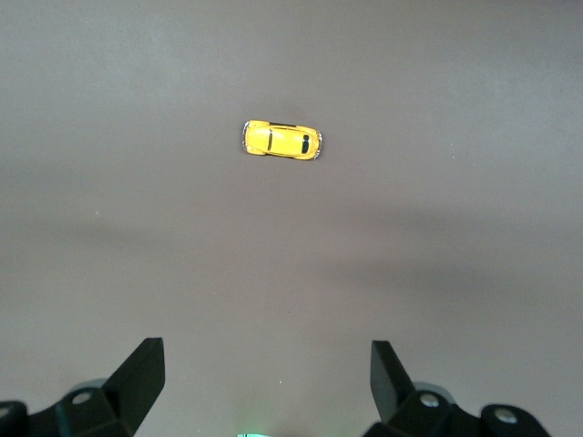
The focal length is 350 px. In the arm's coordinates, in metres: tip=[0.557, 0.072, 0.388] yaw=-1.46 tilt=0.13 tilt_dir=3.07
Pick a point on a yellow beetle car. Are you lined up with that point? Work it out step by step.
Yellow beetle car: pixel (294, 141)
Where the gripper would land: (289, 198)
Offset right in the image: about 0.010 m
Offset up in the image: about 0.086 m
Image right, in the arm's axes = (cos(yaw), sin(yaw)) = (cos(-1.46), sin(-1.46)) = (0.111, -0.994)
Image up, in the arm's axes = (-sin(yaw), cos(yaw)) = (0.994, 0.111)
Move = offset right * image right + offset up * image up = 0.010 * (0.111, -0.994) + 0.086 * (0.994, 0.111) = (0.087, 0.000) m
Goal = tip + move = (0.557, 0.072) + (0.087, 0.000) = (0.644, 0.072) m
Distance to move = sqrt(0.087^2 + 0.000^2) = 0.087 m
Lined up (within 0.02 m)? 0.087 >= 0.02, so no
